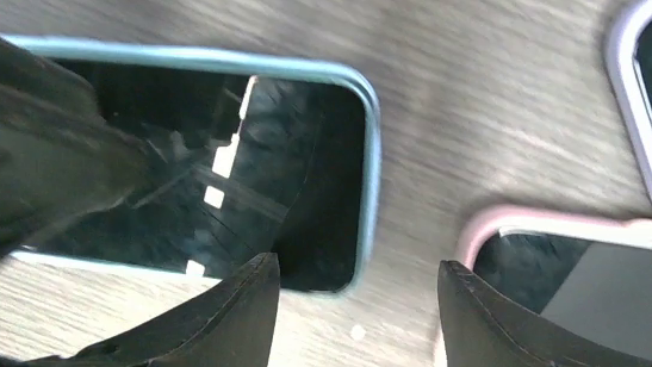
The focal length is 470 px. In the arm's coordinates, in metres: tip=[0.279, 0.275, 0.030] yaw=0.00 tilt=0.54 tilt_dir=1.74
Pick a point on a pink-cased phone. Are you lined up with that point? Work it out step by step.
Pink-cased phone: pixel (645, 234)
Going straight down, the gripper lands at: (360, 259)
Error right in the image ≈ 0.089 m
Error up in the image ≈ 0.015 m
Image right, in the arm's axes = (cos(yaw), sin(yaw)) = (cos(0.00), sin(0.00)) = (1.000, 0.000)
Image up, in the arm's axes = (-sin(yaw), cos(yaw)) = (0.000, 1.000)
Move = error right × image right + error up × image up = 0.089 × (1.000, 0.000) + 0.015 × (0.000, 1.000) = (0.089, 0.015) m
Goal = tip + move = (0.279, 0.275) + (0.089, 0.015) = (0.368, 0.290) m
Length of the move = √(0.089² + 0.015²) = 0.090 m
Lined up (within 0.02 m)? 0.090 ≥ 0.02, so no
